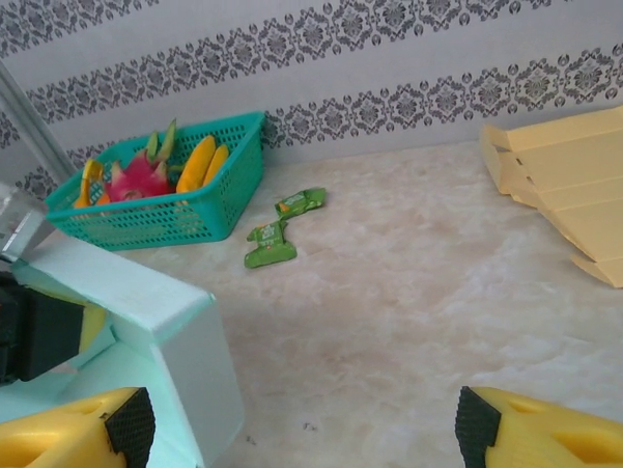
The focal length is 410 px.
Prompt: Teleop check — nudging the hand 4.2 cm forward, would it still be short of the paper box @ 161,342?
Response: yes

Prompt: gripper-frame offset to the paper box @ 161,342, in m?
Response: left by 0.066 m / down by 0.046 m / forward by 0.082 m

